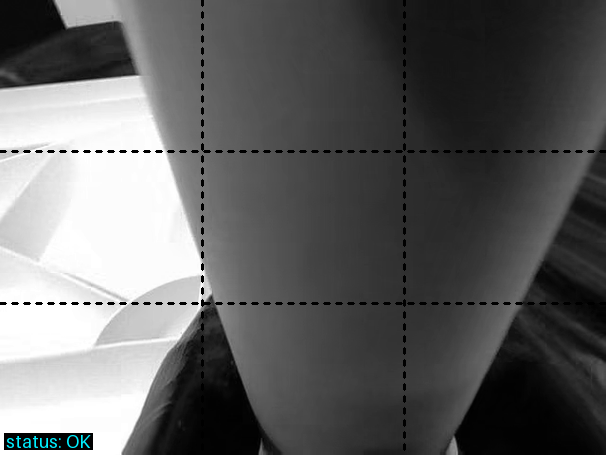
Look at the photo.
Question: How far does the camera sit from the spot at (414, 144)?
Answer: approx. 4.0 cm

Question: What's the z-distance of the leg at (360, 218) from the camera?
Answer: approx. 4.5 cm

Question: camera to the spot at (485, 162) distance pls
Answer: approx. 4.3 cm

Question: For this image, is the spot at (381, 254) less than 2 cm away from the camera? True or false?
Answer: false

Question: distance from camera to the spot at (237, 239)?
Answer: approx. 5.2 cm

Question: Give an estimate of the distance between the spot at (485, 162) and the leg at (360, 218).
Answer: approx. 1.5 cm

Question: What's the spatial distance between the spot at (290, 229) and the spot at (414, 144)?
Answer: approx. 1.8 cm

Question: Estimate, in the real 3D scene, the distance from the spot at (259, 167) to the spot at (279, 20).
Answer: approx. 1.6 cm

